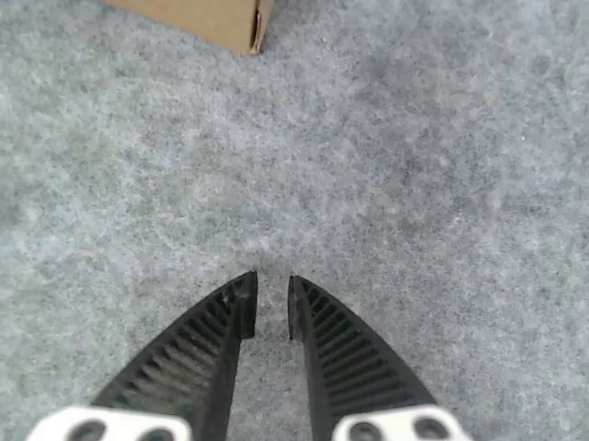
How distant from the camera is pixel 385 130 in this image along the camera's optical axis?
0.142 m

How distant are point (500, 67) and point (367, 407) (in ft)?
0.432

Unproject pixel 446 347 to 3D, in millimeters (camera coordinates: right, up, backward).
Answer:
(48, -43, -140)

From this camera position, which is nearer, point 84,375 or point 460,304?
point 84,375

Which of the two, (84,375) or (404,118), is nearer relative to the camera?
(84,375)

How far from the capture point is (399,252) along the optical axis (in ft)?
0.458

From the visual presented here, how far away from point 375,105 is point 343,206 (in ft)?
0.122

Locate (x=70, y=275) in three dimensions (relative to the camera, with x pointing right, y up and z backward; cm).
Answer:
(-6.8, -1.6, -12.2)

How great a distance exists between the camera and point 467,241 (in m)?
0.145

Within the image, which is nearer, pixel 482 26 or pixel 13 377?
pixel 13 377

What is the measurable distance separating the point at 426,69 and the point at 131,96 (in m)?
0.100

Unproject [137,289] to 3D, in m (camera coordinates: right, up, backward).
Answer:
(-0.050, -0.021, -0.124)

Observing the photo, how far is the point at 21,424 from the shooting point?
0.117 metres

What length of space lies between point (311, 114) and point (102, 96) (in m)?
0.065

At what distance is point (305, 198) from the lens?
5.32 inches

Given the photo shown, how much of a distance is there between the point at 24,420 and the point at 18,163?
0.243 ft

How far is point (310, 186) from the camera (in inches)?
5.35

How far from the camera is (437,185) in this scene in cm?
14.4

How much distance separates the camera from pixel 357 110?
0.464 ft

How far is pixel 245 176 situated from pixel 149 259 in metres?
0.039

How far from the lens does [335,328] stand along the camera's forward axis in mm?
107
